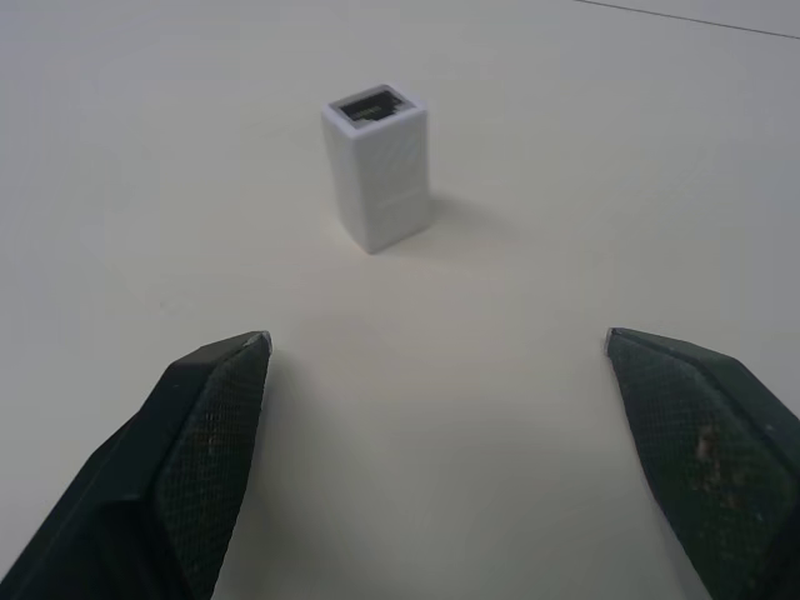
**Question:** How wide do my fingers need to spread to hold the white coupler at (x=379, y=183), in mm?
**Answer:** 24mm.

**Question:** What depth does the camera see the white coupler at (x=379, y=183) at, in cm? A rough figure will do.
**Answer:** 11cm.

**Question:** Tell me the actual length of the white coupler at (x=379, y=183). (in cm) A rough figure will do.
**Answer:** 4cm.

